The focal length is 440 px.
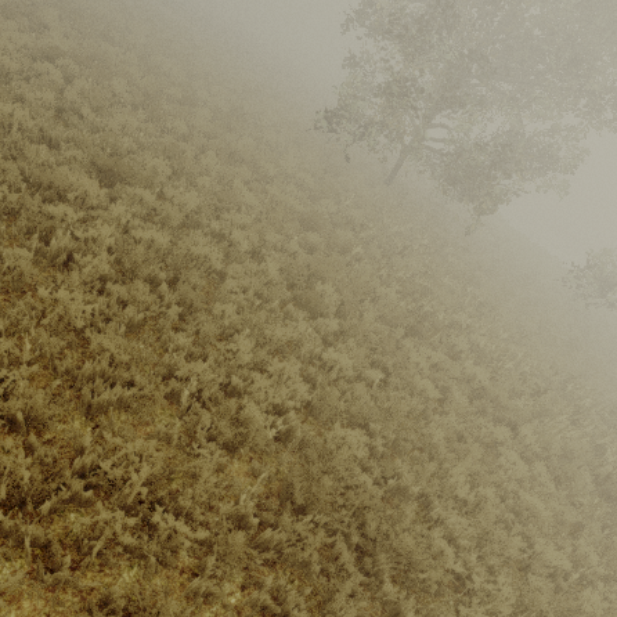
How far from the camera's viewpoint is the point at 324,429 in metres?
6.55

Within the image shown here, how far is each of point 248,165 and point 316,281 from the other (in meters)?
5.47

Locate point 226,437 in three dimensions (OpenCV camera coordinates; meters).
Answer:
(-0.95, 1.48, 4.91)

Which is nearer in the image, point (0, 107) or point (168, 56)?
point (0, 107)

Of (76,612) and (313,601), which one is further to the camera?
(313,601)

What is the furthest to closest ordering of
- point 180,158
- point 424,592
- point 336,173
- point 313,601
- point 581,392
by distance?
1. point 336,173
2. point 581,392
3. point 180,158
4. point 424,592
5. point 313,601

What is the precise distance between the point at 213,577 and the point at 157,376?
95.2 inches

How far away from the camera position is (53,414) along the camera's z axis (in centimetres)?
411

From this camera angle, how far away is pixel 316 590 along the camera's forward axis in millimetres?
4520

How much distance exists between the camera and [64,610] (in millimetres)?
3201

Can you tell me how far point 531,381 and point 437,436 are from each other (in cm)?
525

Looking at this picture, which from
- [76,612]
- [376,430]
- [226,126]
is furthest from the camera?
[226,126]

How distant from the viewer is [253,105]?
66.3 ft

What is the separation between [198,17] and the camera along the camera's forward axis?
31.6m

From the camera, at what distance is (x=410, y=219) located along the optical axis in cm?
1804

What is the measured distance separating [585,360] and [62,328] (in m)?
17.5

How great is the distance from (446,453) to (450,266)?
9650 millimetres

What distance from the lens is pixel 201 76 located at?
1913cm

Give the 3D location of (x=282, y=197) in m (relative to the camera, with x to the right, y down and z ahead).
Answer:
(-0.73, -2.94, 11.94)

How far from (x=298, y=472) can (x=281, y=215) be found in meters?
6.86

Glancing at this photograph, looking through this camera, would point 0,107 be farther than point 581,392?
No

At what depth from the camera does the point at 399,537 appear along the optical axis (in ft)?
16.2

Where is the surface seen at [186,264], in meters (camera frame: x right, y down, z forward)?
(-2.13, -0.74, 7.54)
